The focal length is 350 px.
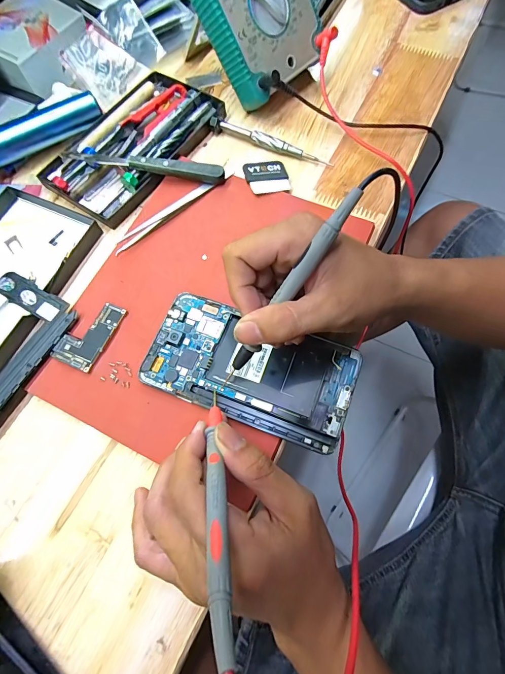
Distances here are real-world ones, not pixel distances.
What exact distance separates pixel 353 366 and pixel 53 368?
0.731ft

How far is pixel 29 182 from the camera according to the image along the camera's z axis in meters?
0.348

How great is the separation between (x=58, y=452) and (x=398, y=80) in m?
0.472

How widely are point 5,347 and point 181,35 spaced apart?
388 mm

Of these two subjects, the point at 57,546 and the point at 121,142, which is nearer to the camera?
the point at 57,546

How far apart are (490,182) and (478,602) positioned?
1.356 m

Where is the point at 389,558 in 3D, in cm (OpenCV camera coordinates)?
(14.7, 23.7, 37.3)

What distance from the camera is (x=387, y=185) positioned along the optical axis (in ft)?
1.042

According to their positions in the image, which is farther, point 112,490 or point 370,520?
point 370,520

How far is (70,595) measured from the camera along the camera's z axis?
217mm

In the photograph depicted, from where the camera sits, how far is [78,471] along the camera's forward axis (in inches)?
9.61

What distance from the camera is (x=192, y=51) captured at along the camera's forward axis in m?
0.390

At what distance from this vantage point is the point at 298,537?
0.179 meters

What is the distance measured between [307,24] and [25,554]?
50.2 centimetres

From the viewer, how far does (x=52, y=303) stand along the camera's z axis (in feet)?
0.905

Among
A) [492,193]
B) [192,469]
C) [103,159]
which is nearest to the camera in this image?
[192,469]

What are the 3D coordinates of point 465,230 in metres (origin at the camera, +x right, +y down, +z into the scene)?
(0.286, -0.143, 0.467)

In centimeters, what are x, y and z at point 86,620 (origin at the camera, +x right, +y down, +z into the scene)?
(-10.0, 17.0, 20.9)

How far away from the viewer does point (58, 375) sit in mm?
261

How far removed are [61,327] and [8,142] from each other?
207mm

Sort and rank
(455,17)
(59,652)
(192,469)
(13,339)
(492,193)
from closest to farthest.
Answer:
(192,469)
(59,652)
(13,339)
(455,17)
(492,193)

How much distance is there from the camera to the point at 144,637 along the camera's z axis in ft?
0.681

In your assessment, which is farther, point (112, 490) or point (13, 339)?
point (13, 339)
